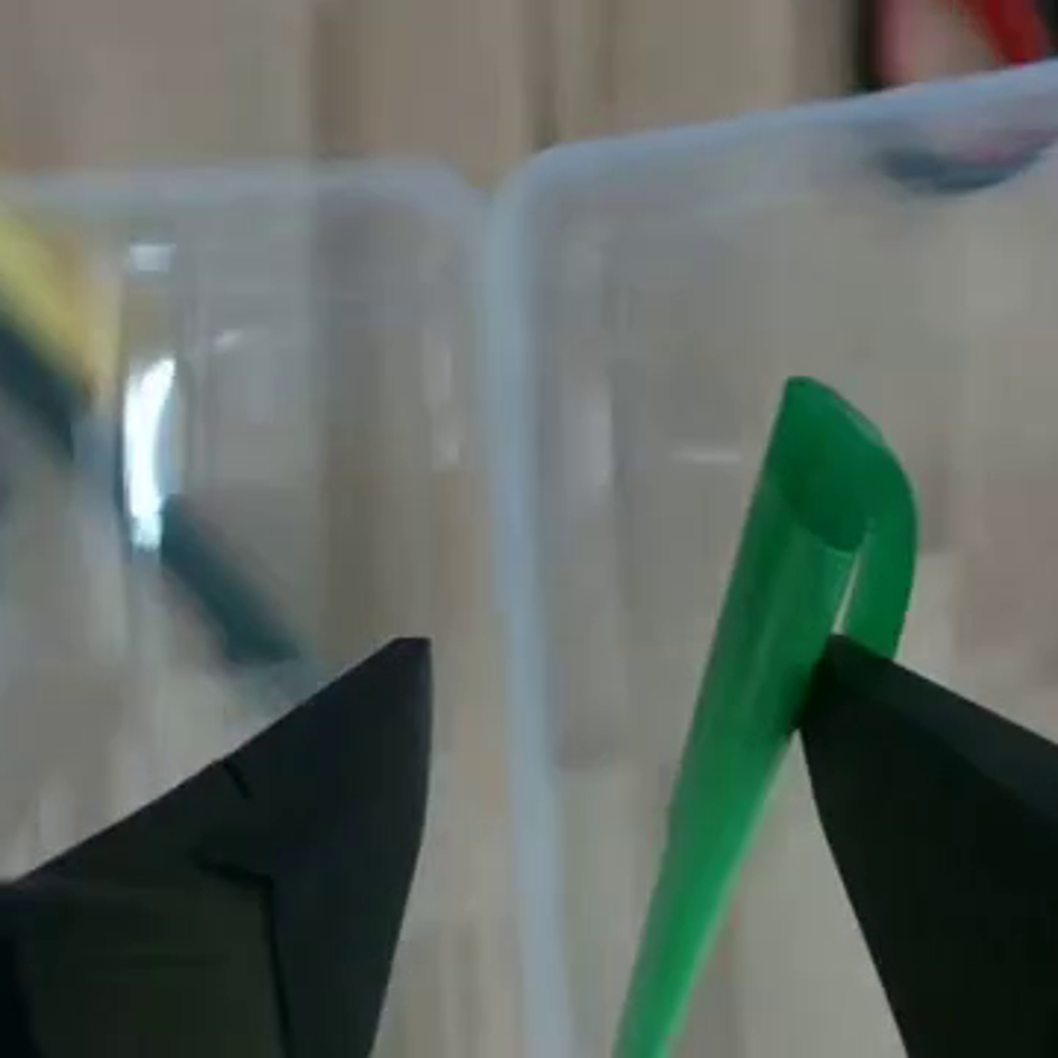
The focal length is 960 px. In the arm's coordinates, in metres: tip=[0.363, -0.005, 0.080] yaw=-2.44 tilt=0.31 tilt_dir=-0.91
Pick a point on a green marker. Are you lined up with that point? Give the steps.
Green marker: pixel (768, 662)
Where the gripper would land: (591, 594)
Error right in the picture ≈ 0.014 m
Error up in the picture ≈ 0.004 m
Picture right, in the arm's axes = (cos(yaw), sin(yaw)) = (cos(-2.44), sin(-2.44)) = (-0.764, -0.645)
Picture up, in the arm's axes = (-sin(yaw), cos(yaw)) = (0.645, -0.764)
Move = error right × picture right + error up × picture up = 0.014 × (-0.764, -0.645) + 0.004 × (0.645, -0.764) = (-0.008, -0.012) m
Goal = tip + move = (0.363, -0.005) + (-0.008, -0.012) = (0.355, -0.017) m
Distance to move = √((-0.008)² + (-0.012)²) = 0.014 m
Lined up (within 0.02 m)? 0.014 < 0.02, so yes
